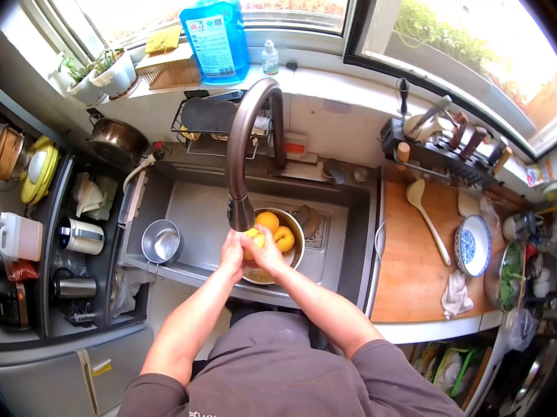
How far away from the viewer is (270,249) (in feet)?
1.54

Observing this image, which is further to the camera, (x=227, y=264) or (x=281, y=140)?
(x=281, y=140)

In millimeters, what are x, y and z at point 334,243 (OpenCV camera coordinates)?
(206, 130, 765)

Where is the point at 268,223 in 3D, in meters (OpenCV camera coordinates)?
(-0.029, 0.045, 0.658)

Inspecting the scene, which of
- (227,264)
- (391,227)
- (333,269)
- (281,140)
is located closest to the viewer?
(227,264)

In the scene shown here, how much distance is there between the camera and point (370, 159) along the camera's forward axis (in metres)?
0.60

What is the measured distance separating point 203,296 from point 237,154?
26.9cm

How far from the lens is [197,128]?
426mm

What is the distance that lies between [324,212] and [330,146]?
0.994 feet

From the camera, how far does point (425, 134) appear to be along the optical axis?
33.4 cm

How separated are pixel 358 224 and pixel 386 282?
0.29 meters

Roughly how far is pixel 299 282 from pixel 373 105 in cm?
40.4

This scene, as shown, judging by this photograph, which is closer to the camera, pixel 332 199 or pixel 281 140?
pixel 281 140

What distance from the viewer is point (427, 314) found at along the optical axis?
1.581ft

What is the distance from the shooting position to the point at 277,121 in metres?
0.42

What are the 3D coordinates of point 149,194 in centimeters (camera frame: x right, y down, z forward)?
(-46.7, -5.5, 67.8)

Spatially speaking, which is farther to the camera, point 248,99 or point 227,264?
point 227,264

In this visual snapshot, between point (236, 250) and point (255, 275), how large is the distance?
120 millimetres

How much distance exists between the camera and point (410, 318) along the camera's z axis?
0.48m

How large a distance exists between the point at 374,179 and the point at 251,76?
465 millimetres

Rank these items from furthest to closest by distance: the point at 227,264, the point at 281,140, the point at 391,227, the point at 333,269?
1. the point at 333,269
2. the point at 391,227
3. the point at 281,140
4. the point at 227,264

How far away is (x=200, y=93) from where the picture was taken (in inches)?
16.57

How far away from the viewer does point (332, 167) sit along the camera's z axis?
579 mm
